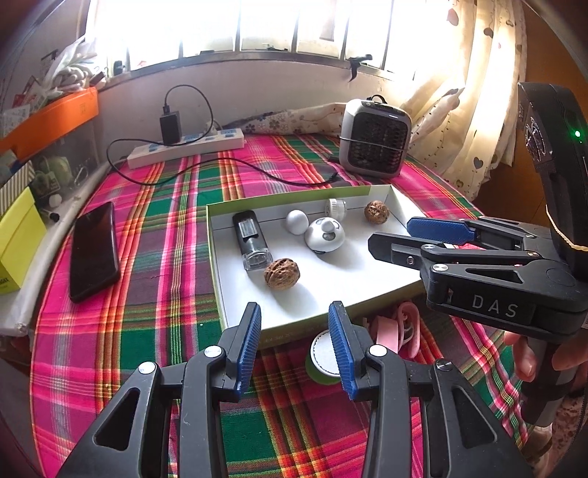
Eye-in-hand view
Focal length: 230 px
Comparing the round white gadget located at (325, 235) with the round green-rimmed disc located at (323, 357), the object at greater depth is the round white gadget.
In this photo, of the small grey heater located at (375, 138) and the power strip located at (184, 147), the more distant one is the power strip.
In camera coordinates, the small white jar located at (336, 206) has a depth of 247 mm.
